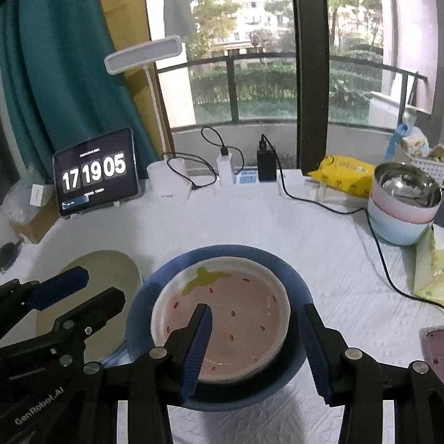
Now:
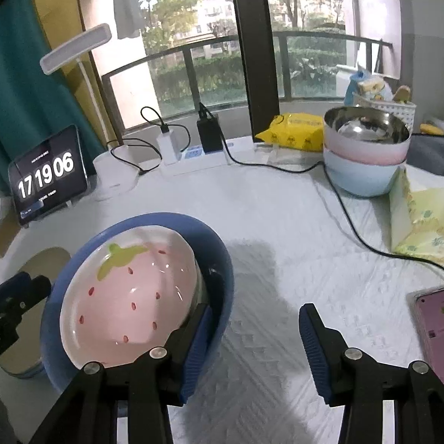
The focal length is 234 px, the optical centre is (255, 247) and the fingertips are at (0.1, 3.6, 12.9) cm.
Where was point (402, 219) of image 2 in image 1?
[425, 270]
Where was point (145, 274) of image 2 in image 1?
[224, 295]
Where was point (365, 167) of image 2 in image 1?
[401, 223]
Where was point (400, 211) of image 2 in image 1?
[424, 263]
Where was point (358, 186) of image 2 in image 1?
[393, 236]
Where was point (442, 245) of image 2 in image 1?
out of view
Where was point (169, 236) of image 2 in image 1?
[256, 270]
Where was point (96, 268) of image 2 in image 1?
[183, 285]
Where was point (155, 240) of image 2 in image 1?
[240, 270]
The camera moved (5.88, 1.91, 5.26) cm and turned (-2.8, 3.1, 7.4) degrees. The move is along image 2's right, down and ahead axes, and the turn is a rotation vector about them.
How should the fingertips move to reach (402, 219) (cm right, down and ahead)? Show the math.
Match in image 1: (425, 270)
Lens distortion: too large to triangulate
Depth ≈ 21.3 cm
Right of the camera ≈ 15.8 cm
Down from the camera ≈ -2.9 cm
From the fingertips = (right, down, depth) − fingertips = (15.8, -2.9, 21.3) − (0.1, 3.6, 12.9) = (15.7, -6.5, 8.4) cm
Would the fingertips close on that exact spot? no
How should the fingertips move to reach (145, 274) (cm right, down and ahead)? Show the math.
Match in image 1: (224, 295)
Lens distortion: too large to triangulate
Depth ≈ 18.5 cm
Right of the camera ≈ -9.5 cm
Down from the camera ≈ 2.4 cm
From the fingertips = (right, down, depth) − fingertips = (-9.5, 2.4, 18.5) − (0.1, 3.6, 12.9) = (-9.6, -1.2, 5.6) cm
Would the fingertips close on that exact spot? no
